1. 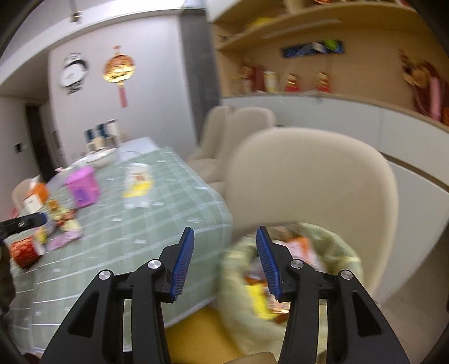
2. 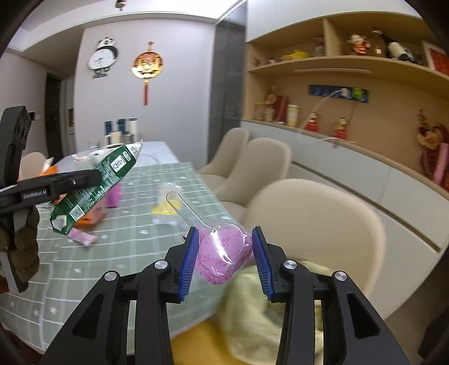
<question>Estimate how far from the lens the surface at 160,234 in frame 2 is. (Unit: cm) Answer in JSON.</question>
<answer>{"estimate_cm": 34.6}</answer>
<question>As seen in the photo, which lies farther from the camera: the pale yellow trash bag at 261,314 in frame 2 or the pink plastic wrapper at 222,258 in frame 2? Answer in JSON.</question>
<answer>{"estimate": "pale yellow trash bag"}</answer>
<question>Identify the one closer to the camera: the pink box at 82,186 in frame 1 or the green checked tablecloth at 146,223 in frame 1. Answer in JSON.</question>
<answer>{"estimate": "green checked tablecloth"}</answer>
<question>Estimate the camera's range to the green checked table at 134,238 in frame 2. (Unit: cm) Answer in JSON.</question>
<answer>{"estimate_cm": 32.1}</answer>
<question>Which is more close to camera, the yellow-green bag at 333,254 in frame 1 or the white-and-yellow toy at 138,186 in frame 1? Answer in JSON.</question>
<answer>{"estimate": "yellow-green bag"}</answer>
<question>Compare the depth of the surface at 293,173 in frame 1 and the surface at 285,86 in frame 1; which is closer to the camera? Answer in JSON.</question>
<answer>{"estimate": "surface at 293,173 in frame 1"}</answer>
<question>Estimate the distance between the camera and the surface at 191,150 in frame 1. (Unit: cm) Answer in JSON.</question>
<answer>{"estimate_cm": 231.5}</answer>
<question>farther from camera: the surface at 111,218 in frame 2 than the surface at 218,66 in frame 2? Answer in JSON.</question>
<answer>{"estimate": false}</answer>
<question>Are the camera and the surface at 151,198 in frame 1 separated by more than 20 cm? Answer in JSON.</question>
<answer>{"estimate": true}</answer>
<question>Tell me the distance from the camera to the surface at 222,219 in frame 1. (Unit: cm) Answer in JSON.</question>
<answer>{"estimate_cm": 29.7}</answer>
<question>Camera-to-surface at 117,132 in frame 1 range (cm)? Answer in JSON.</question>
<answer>{"estimate_cm": 105.7}</answer>
